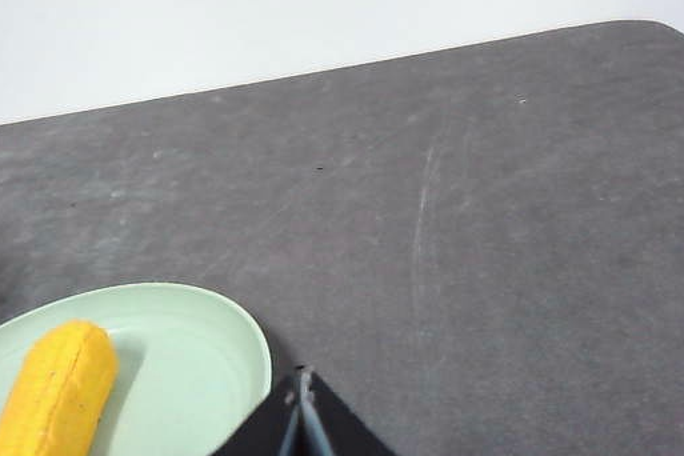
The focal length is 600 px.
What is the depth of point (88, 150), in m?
0.651
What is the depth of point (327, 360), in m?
0.313
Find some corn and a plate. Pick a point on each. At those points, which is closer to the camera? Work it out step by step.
Corn: at (40, 444), depth ≈ 24.7 cm
Plate: at (194, 355), depth ≈ 32.5 cm
Comparison: 24.7 < 32.5
Closer to the camera: corn
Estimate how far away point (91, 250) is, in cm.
46.0
